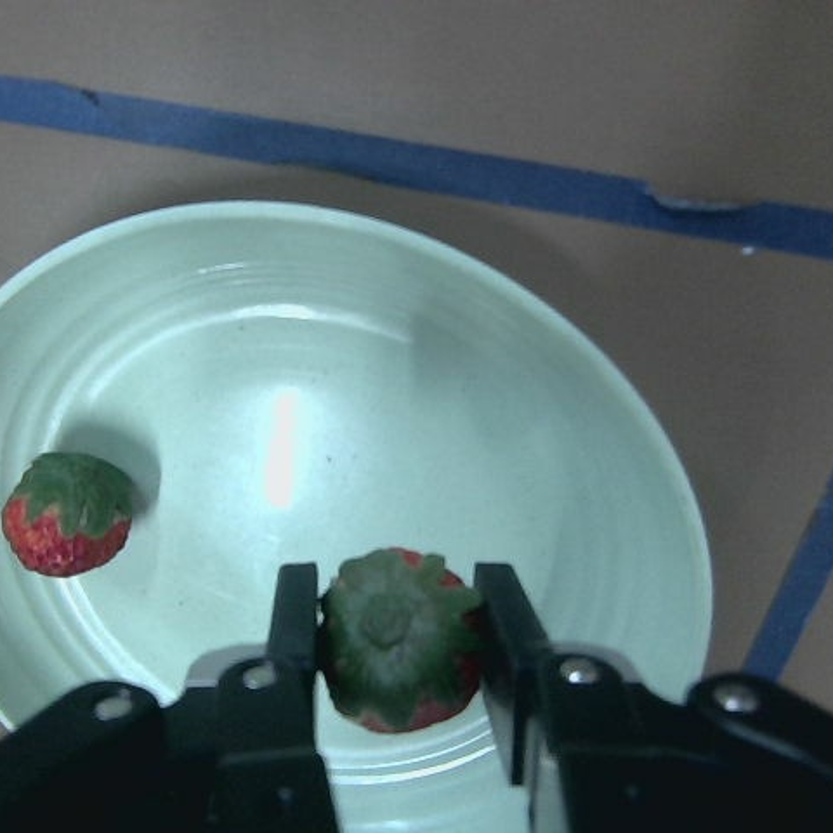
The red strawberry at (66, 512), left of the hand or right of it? Left
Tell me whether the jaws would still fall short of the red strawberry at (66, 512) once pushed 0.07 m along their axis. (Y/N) N
